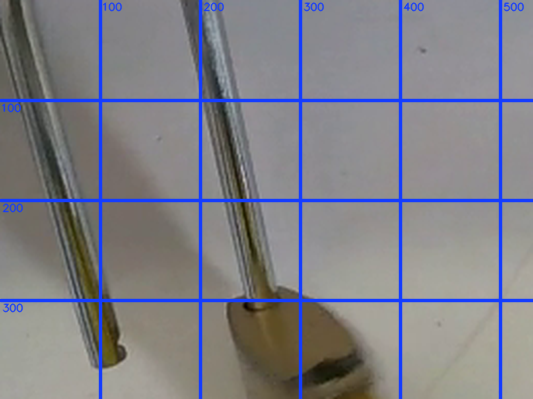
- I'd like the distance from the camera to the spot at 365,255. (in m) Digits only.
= 0.118
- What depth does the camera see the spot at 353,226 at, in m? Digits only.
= 0.119
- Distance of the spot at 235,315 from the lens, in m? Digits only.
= 0.115
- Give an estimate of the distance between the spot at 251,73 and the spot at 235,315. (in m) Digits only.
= 0.037
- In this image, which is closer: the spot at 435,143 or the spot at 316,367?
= spot at 316,367
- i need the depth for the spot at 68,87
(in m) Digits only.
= 0.135
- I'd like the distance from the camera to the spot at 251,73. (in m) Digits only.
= 0.124
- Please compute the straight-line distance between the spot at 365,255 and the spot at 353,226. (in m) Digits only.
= 0.005
